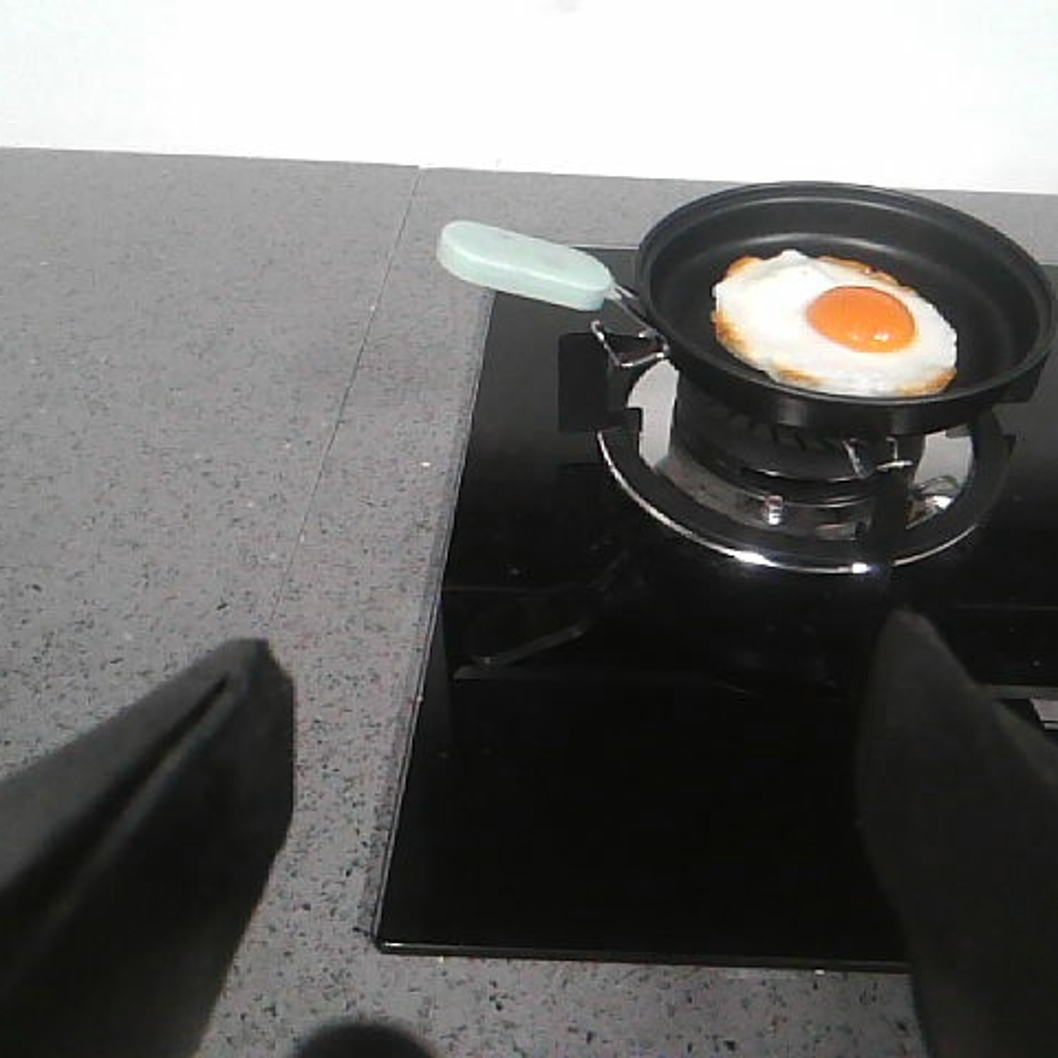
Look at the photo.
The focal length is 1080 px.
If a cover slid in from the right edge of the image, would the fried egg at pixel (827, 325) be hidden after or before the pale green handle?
Before
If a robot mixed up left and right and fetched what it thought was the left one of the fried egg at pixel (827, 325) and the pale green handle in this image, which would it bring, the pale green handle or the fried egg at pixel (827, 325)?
The fried egg
